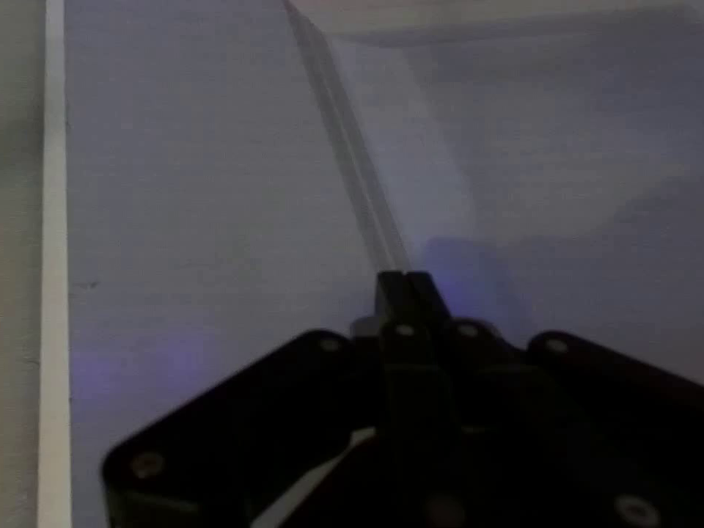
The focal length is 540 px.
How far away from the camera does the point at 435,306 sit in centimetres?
14.5

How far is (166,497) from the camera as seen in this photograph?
7.9 centimetres

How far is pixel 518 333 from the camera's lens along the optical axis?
195mm

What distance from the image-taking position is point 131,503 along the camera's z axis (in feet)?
0.247

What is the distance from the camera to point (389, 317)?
0.143 metres

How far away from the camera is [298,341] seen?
0.120m

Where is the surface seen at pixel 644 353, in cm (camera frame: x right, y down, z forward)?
(10.2, 3.2, 19.7)

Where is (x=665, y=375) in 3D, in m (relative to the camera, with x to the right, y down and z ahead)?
(0.064, 0.023, 0.115)

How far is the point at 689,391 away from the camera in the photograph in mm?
109

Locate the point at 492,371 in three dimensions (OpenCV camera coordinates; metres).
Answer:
(0.027, 0.021, 0.106)

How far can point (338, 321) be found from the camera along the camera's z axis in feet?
0.618

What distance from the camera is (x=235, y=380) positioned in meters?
0.105
